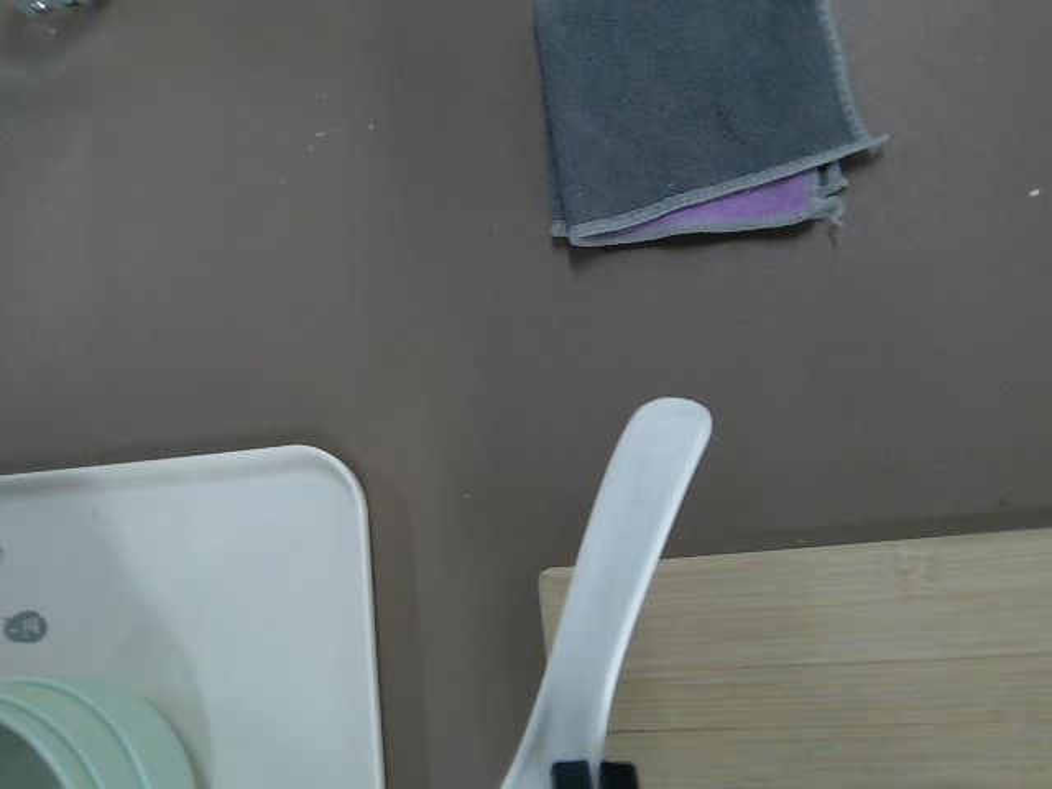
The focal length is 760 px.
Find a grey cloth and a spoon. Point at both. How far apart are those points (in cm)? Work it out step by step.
Grey cloth: pixel (684, 102), depth ≈ 33.1 cm
Spoon: pixel (663, 442), depth ≈ 17.5 cm
Difference across the image ≈ 14.3 cm
Depth difference = 33.1 - 17.5 = 15.6 cm
Total distance = sqrt(difference across the image^2 + depth difference^2) = sqrt(14.3^2 + 15.6^2) = 21.2 cm
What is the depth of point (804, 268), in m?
0.32
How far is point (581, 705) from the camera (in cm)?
16.2
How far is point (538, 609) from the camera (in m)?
0.33
